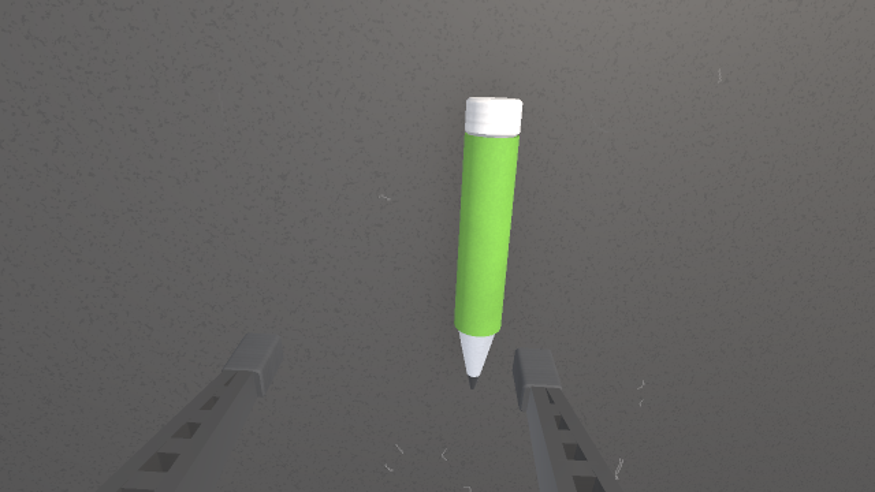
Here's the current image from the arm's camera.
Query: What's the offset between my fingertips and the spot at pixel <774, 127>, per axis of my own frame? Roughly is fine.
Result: Should be 14 centimeters to the right, 5 centimeters up and 8 centimeters forward.
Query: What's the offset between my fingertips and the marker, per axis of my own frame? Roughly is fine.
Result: Should be 3 centimeters to the right, 2 centimeters up and 4 centimeters forward.
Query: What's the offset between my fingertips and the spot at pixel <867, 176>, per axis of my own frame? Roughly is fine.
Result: Should be 19 centimeters to the right, 3 centimeters up and 9 centimeters forward.
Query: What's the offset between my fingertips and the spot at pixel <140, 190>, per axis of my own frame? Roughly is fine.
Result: Should be 8 centimeters to the left, 4 centimeters up and 3 centimeters forward.
